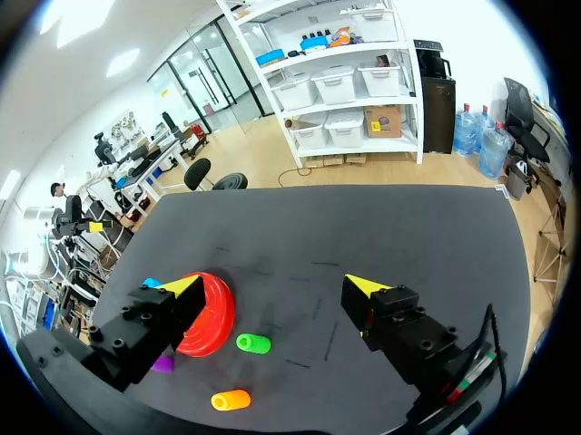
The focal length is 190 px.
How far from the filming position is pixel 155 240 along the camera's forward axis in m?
0.546

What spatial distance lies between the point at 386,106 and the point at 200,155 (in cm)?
320.7

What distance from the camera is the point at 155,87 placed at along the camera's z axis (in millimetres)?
3309

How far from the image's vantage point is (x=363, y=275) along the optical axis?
251mm

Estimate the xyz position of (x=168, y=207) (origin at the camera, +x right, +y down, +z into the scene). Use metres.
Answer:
(-0.433, -0.015, 0.659)

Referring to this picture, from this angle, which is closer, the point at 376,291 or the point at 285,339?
the point at 376,291

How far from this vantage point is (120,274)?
513 millimetres

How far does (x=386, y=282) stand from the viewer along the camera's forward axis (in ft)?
0.750

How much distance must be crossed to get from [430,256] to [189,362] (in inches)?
17.41

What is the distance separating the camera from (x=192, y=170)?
4.121 feet

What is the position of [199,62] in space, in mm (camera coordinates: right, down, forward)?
(-1690, -3156, 2841)

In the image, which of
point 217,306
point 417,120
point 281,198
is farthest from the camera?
point 417,120

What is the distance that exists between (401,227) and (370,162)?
1410mm

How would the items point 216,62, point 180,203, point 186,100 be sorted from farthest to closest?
point 186,100
point 216,62
point 180,203

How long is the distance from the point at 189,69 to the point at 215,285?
4616 mm

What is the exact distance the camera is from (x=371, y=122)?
1281mm

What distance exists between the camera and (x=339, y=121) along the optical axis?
1331 millimetres

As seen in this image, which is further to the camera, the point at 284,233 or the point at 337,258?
the point at 284,233

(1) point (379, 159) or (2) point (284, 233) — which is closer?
(2) point (284, 233)

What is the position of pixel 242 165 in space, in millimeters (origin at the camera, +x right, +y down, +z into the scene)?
(-453, -572, 2281)

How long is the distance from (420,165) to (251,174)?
1688 mm

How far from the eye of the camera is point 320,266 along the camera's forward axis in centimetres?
29.0

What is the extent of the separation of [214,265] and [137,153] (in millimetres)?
2020
